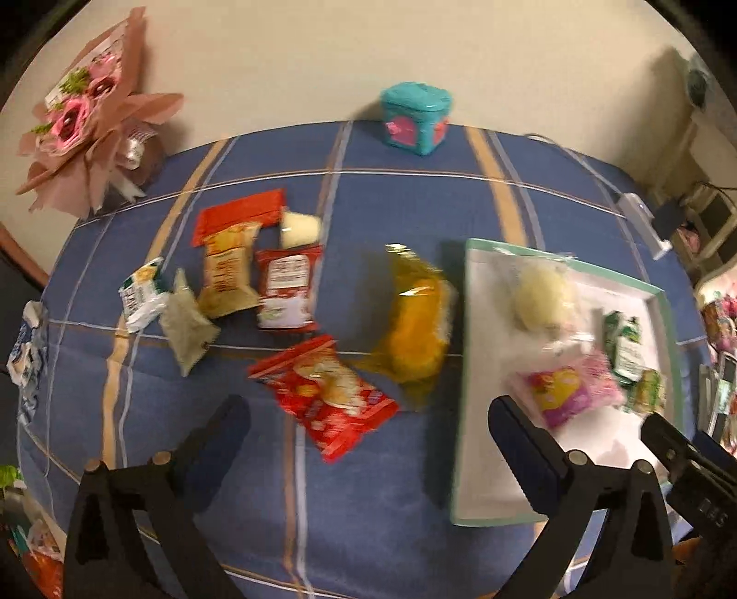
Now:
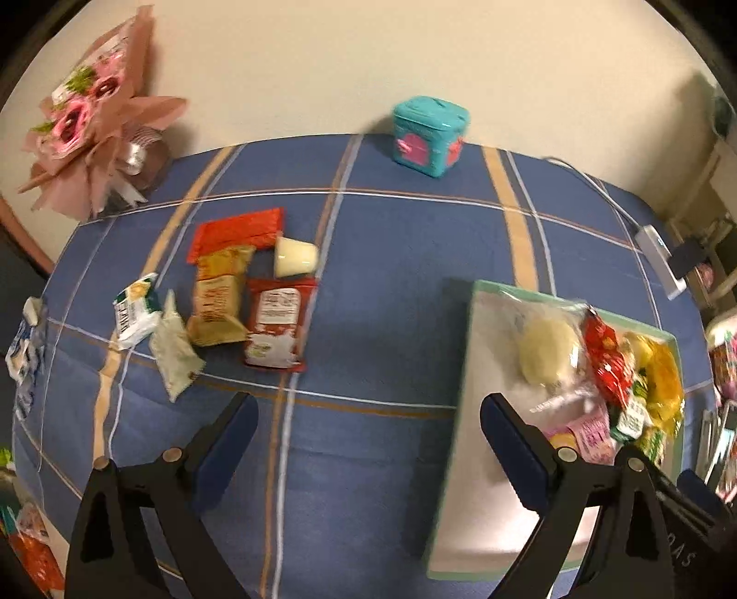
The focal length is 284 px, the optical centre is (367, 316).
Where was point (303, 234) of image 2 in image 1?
[305, 209]
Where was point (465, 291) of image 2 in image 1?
[460, 251]
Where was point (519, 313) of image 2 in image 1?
[512, 266]
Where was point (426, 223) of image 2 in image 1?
[419, 195]
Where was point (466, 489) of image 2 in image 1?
[480, 433]
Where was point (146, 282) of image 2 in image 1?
[152, 266]
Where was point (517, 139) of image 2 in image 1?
[498, 119]
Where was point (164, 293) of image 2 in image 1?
[172, 273]
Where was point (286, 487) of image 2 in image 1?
[305, 447]
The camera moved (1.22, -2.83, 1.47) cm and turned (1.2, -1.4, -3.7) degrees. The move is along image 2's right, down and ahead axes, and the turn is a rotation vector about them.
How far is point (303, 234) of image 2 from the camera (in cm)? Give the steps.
Same point in image 1: (305, 209)
Lens distortion: too large to triangulate
Estimated depth ≈ 27.7 cm
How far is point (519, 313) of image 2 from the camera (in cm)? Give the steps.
Same point in image 1: (512, 266)
Lens distortion: too large to triangulate
Estimated depth ≈ 20.8 cm
